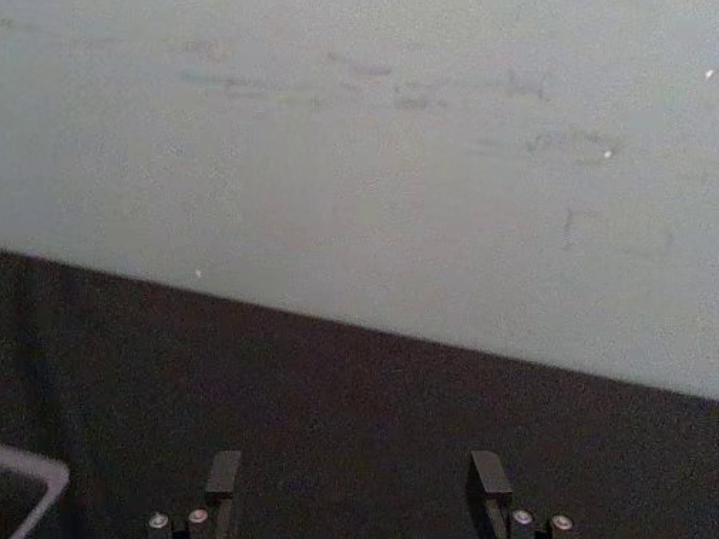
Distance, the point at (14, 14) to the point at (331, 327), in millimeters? 300 millimeters
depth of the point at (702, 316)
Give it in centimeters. 38.3 centimeters
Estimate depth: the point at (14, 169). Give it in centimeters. 41.7 centimeters
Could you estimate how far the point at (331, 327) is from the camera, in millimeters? 404 millimeters
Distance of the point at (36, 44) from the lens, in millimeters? 371 millimeters
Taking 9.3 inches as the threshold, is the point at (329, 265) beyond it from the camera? yes
